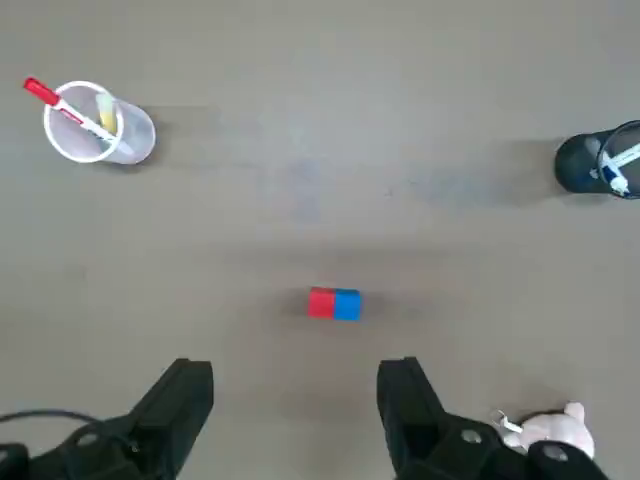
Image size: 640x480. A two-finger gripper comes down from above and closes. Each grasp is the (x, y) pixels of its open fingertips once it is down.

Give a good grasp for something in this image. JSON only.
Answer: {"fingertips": [[333, 319], [335, 281]]}

